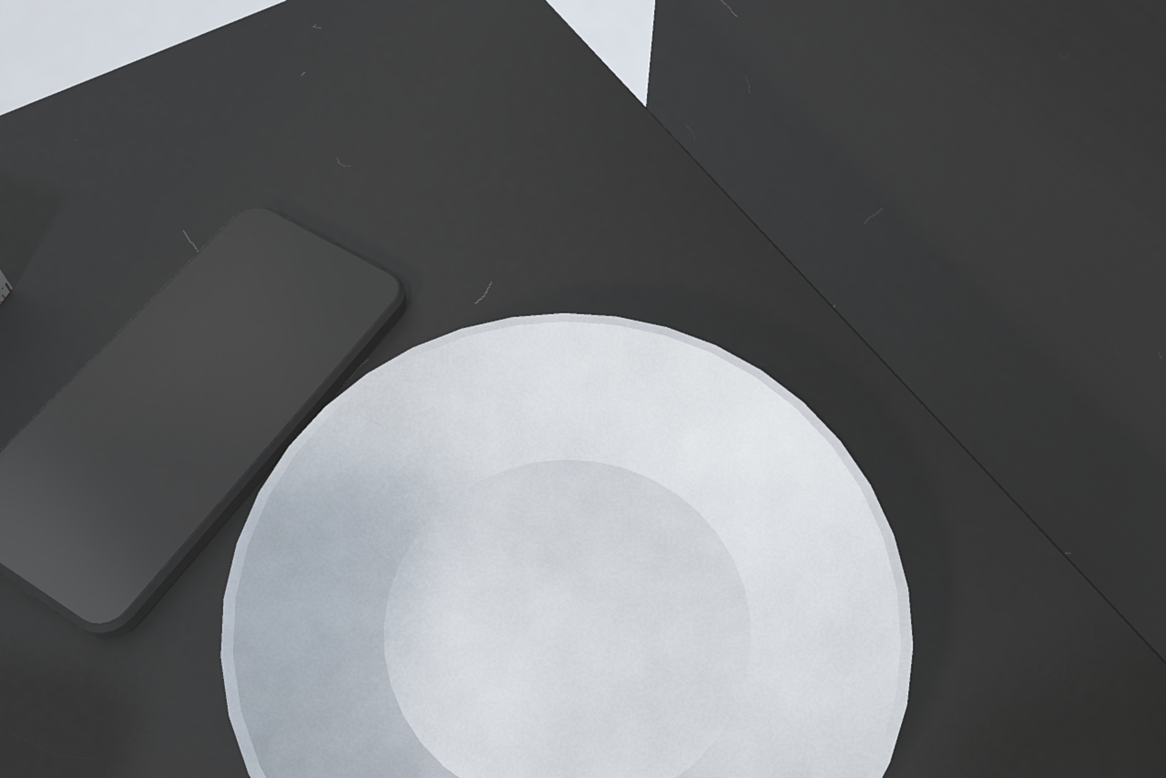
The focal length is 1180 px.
In terms of depth, which comes first from the camera: the plate seen at (567, 572) or pixel (380, 168)? Answer: plate seen at (567, 572)
In terms of depth, which comes first from the camera: pixel (901, 96) or pixel (647, 400)? Answer: pixel (647, 400)
In terms of depth, which comes first from the camera: pixel (402, 641) or pixel (8, 314)? Answer: pixel (402, 641)
depth from camera for pixel (104, 629)
Give it in mm. A rough figure will do. Just the number. Answer: 318
